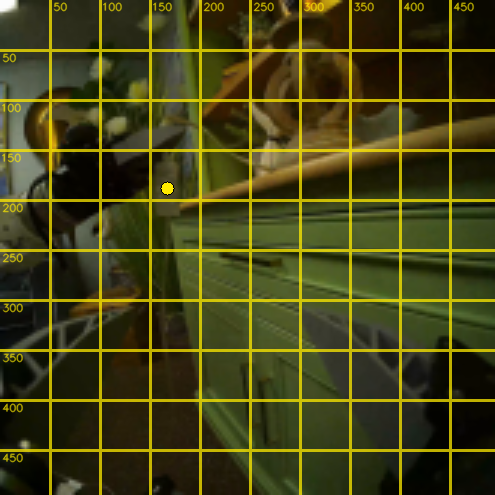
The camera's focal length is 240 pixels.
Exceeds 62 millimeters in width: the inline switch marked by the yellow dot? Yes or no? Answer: No.
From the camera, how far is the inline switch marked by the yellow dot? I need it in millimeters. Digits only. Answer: 272
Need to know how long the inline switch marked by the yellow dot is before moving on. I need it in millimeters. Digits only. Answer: 71
